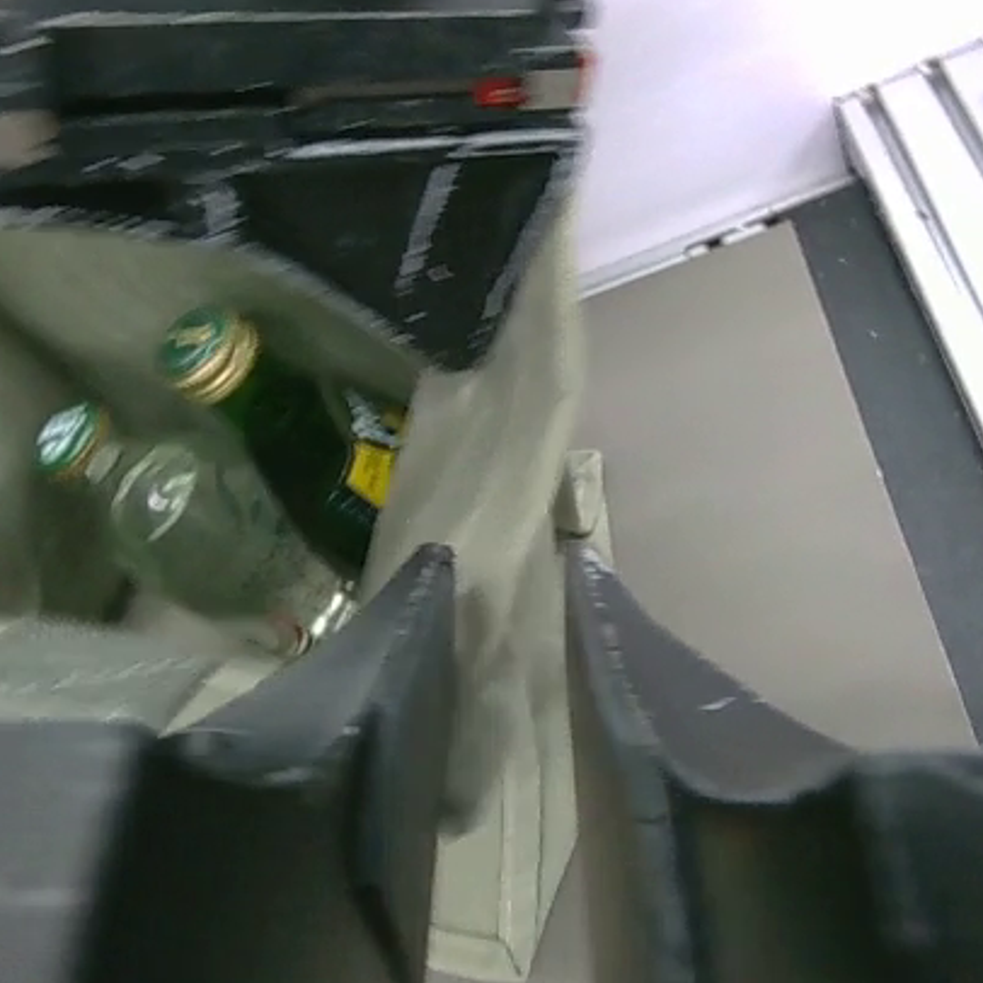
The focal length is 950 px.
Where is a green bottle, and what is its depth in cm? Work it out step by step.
Position in the image: (199, 531)
Opposite edges: (161, 592), (227, 460)
Apparent size = sqrt((227 - 161)^2 + (592 - 460)^2) = 148 px
Physical size: about 5.6 cm
Depth = focal length * physical size / apparent size = 950 * 5.6 / 148 = 35.9 cm
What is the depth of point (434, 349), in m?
0.206
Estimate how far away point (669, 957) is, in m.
0.064
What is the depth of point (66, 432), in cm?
32.0
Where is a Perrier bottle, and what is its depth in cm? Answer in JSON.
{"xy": [323, 444], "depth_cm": 31.5}
